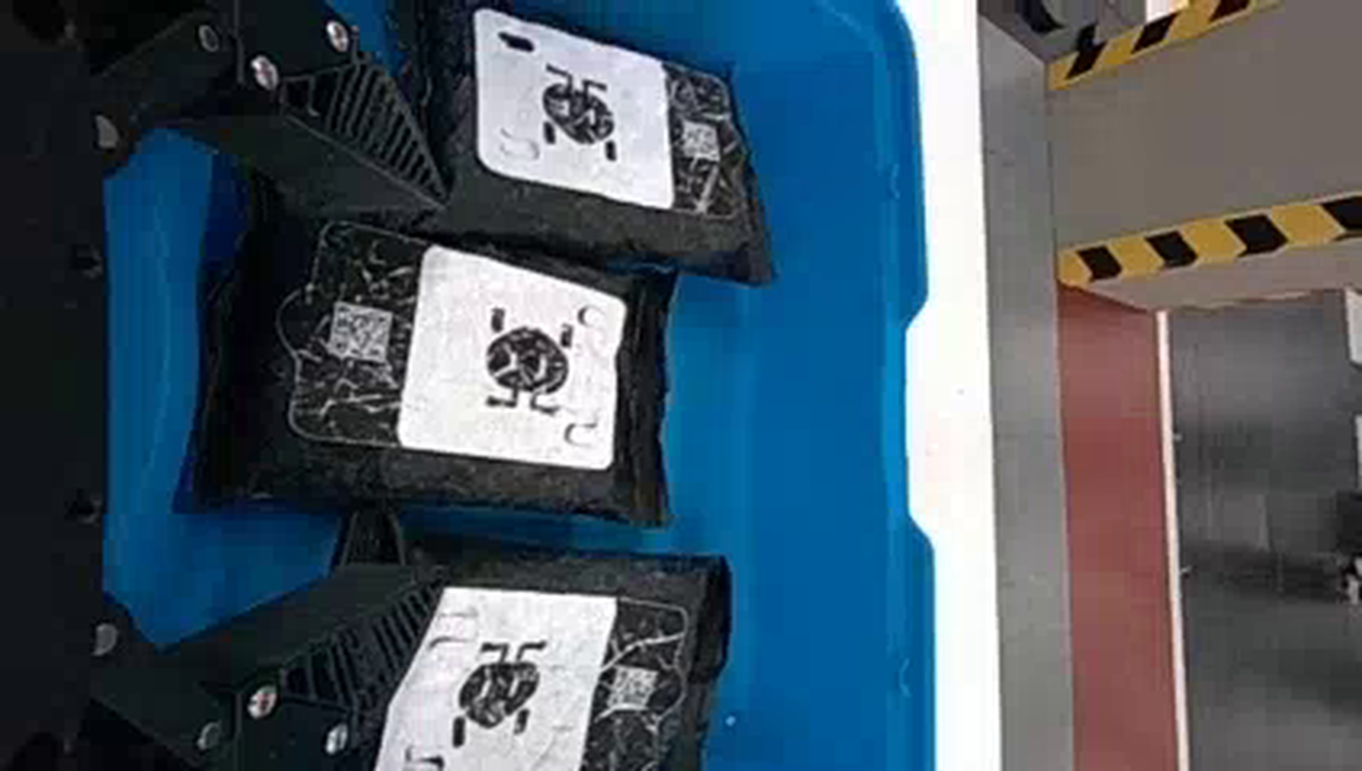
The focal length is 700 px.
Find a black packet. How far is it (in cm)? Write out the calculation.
Position in the image: (419, 380)
Edge pixels: (206, 358), (662, 380)
Apparent size = sqrt((662 - 206)**2 + (380 - 358)**2) = 457 px
Physical size ~ 13.5 cm
Distance from the camera = focal length * physical size / apparent size = 700 * 13.5 / 457 = 20.7 cm
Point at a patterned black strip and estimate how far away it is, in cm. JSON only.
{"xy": [1264, 239], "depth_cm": 177.6}
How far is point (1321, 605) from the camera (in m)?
4.01
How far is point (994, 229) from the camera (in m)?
1.95
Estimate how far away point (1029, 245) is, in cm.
206.2
